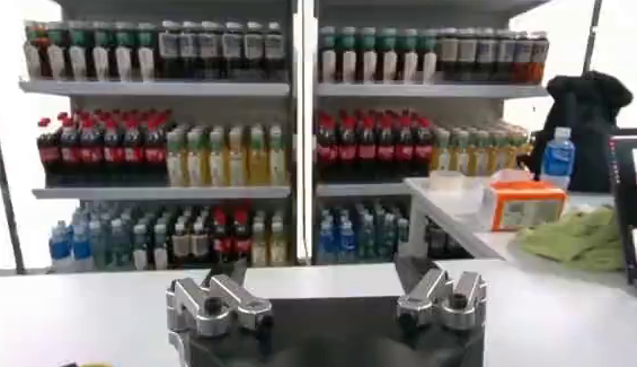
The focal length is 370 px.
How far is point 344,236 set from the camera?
4.618 ft

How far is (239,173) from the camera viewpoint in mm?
1344

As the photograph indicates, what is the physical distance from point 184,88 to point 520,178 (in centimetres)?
105.3

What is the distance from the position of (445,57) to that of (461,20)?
0.41 m

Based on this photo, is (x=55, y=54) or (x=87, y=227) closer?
(x=55, y=54)

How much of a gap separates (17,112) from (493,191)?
84.47 inches

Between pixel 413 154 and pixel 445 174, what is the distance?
25.4 cm

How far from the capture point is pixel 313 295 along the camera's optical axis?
543 mm

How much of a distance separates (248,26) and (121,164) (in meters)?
0.66

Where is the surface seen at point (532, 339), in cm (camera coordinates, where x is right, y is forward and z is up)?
(26.4, 45.7, -19.1)

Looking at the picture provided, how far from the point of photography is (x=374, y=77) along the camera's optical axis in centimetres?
137.4

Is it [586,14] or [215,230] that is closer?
[215,230]

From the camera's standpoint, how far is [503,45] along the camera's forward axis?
1.37 metres

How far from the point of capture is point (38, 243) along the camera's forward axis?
1.97 meters

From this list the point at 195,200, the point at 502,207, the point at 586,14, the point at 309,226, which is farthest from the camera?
the point at 586,14

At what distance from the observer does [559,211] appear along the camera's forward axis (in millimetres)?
794

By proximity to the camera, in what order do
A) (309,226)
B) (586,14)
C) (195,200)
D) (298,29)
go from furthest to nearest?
1. (586,14)
2. (195,200)
3. (309,226)
4. (298,29)

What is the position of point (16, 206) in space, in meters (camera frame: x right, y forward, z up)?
(-1.576, 1.906, -0.117)

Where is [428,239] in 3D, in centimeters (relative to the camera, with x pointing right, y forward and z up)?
(43.8, 148.2, -22.3)

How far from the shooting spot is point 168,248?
4.564 ft

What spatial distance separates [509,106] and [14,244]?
2.04 meters

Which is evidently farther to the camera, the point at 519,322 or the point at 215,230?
the point at 215,230

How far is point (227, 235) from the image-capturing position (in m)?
1.39
